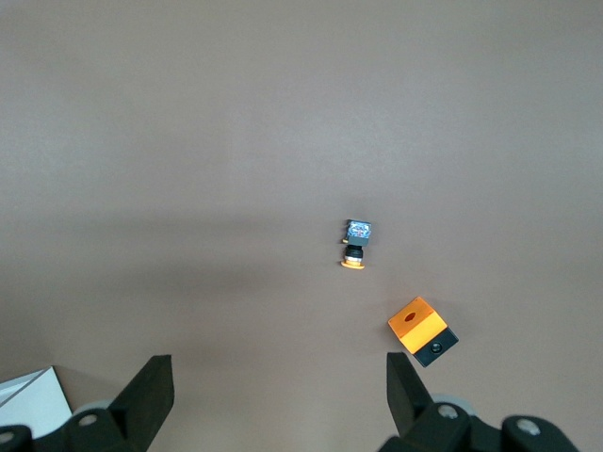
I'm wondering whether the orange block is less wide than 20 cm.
yep
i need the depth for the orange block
56.9 cm
